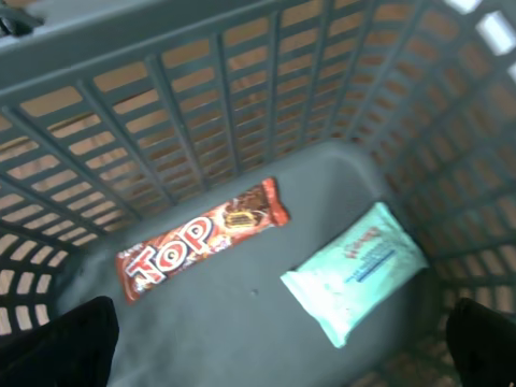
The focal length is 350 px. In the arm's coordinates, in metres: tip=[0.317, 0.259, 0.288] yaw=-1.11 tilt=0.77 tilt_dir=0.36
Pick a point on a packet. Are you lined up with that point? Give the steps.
Packet: at (371, 259)
Going straight down, the gripper lands at: (249, 306)
Offset right in the picture ≈ 0.119 m
Offset up in the picture ≈ 0.047 m
Picture right, in the arm's axes = (cos(yaw), sin(yaw)) = (cos(-1.11), sin(-1.11)) = (0.445, -0.896)
Picture up, in the arm's axes = (-sin(yaw), cos(yaw)) = (0.896, 0.445)
Move = offset right × picture right + offset up × picture up = 0.119 × (0.445, -0.896) + 0.047 × (0.896, 0.445) = (0.095, -0.086) m
New position = tip + move = (0.317, 0.259) + (0.095, -0.086) = (0.412, 0.173) m
Distance to move = √(0.095² + (-0.086)²) = 0.128 m
Lined up (within 0.02 m)? 0.128 ≥ 0.02, so no
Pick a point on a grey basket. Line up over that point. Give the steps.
Grey basket: at (116, 117)
Going straight down, the gripper lands at: (249, 306)
Offset right in the picture ≈ -0.088 m
Offset up in the picture ≈ 0.108 m
Picture right, in the arm's axes = (cos(yaw), sin(yaw)) = (cos(-1.11), sin(-1.11)) = (0.445, -0.896)
Picture up, in the arm's axes = (-sin(yaw), cos(yaw)) = (0.896, 0.445)
Move = offset right × picture right + offset up × picture up = -0.088 × (0.445, -0.896) + 0.108 × (0.896, 0.445) = (0.058, 0.127) m
New position = tip + move = (0.317, 0.259) + (0.058, 0.127) = (0.375, 0.386) m
Distance to move = √(0.058² + 0.127²) = 0.140 m
Lined up before moving (within 0.02 m)? 0.140 ≥ 0.02, so no
